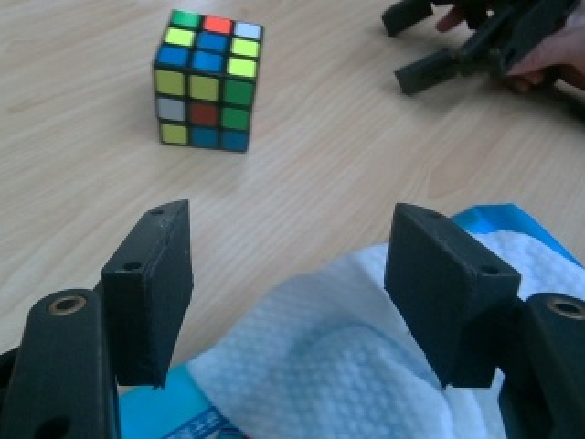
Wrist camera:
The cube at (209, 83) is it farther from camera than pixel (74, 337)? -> Yes.
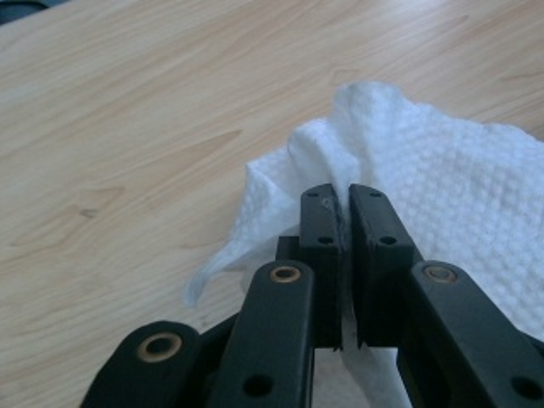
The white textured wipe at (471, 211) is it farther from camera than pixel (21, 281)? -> No.
